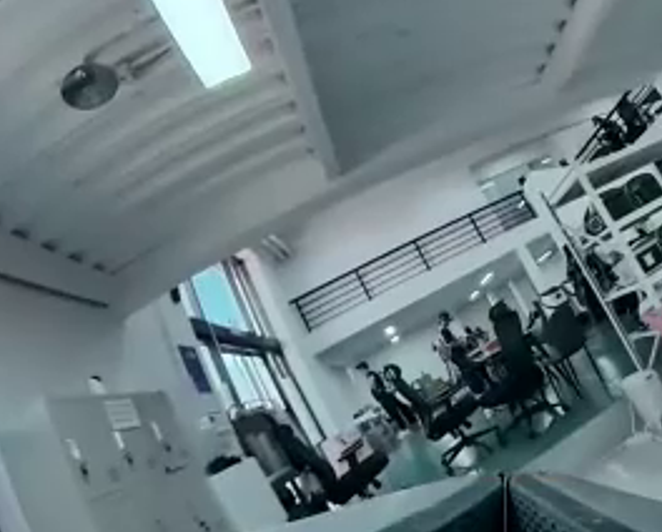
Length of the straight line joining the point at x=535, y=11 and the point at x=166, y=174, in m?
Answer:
3.36
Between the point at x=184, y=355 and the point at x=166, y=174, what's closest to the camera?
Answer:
point at x=166, y=174
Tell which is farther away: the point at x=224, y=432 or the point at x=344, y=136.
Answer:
point at x=224, y=432
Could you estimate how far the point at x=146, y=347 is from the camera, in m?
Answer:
4.19
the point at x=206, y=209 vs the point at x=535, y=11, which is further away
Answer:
point at x=206, y=209
